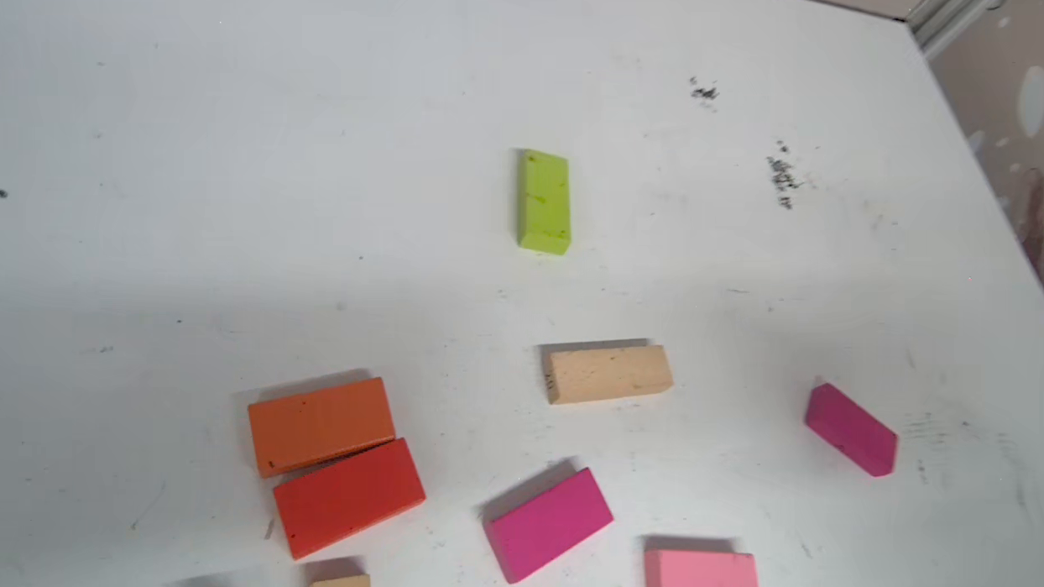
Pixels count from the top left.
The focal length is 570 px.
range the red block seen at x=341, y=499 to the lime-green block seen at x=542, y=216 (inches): 7.5
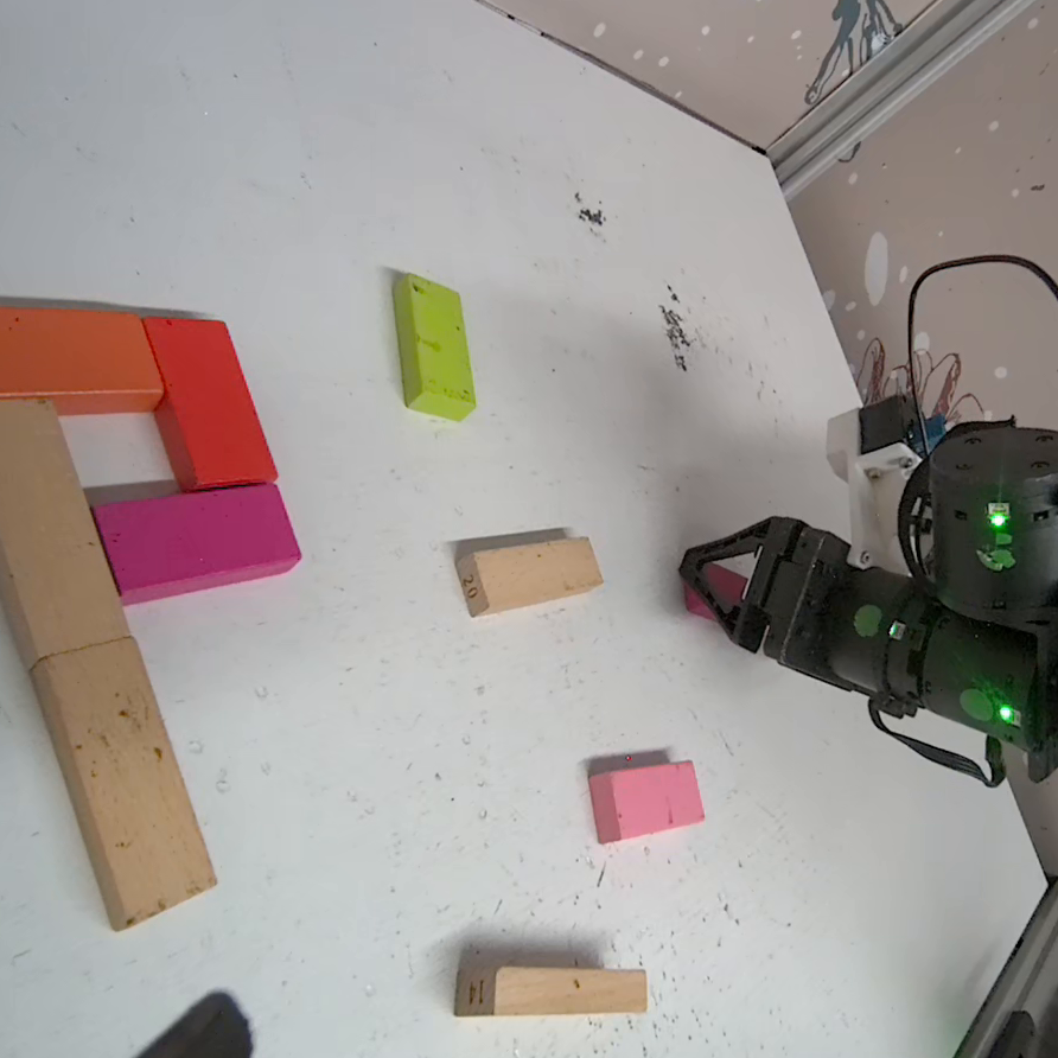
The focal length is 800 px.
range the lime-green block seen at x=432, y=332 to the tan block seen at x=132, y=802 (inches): 9.0
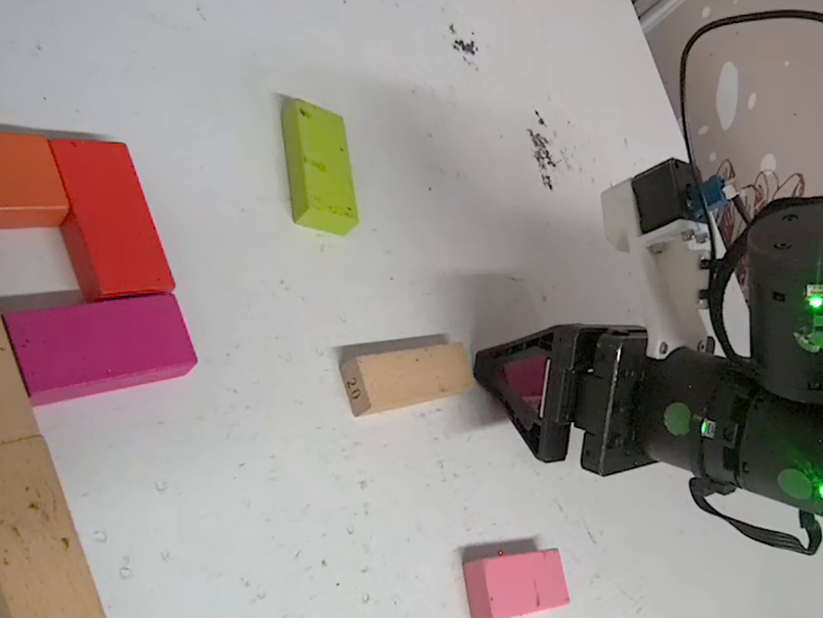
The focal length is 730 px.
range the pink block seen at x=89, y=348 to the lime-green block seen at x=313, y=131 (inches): 6.5
